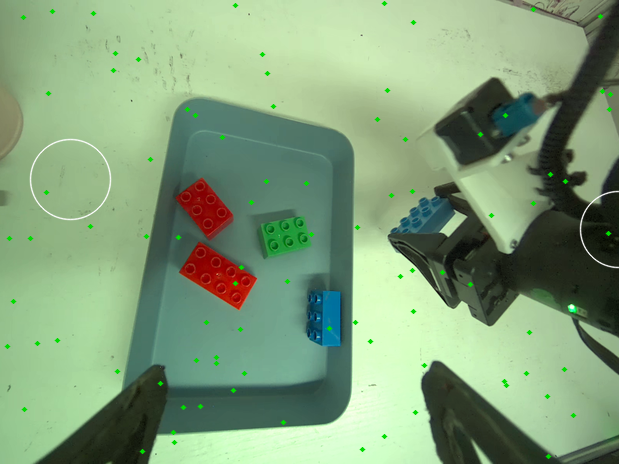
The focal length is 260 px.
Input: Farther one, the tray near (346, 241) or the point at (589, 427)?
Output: the point at (589, 427)
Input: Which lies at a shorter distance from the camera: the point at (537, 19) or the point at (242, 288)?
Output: the point at (242, 288)
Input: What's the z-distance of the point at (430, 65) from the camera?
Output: 0.418 m
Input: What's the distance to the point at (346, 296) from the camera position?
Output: 0.265 m
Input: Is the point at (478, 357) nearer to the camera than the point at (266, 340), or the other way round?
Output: the point at (266, 340)
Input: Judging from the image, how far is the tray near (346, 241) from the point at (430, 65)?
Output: 0.326 m
